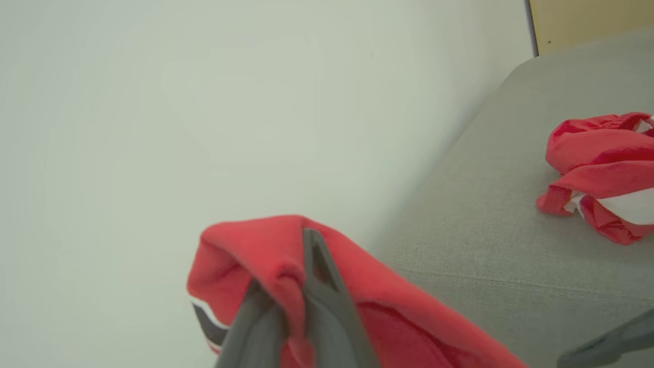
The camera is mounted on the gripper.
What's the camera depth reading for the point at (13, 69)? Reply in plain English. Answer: 31.2cm from the camera.
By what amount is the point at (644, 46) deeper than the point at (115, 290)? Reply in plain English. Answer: Roughly 41.6cm farther from the camera.
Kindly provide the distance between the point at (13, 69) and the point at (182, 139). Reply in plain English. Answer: Straight line: 18.6cm.
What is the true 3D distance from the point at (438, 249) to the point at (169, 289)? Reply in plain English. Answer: About 37.1cm.
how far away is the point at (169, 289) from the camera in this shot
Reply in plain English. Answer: 42.6cm from the camera.
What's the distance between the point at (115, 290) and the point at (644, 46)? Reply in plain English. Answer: They're about 112.2cm apart.
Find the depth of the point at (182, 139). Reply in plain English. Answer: Maybe 44.3cm.
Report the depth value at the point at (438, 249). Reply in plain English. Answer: It's 51.1cm away.
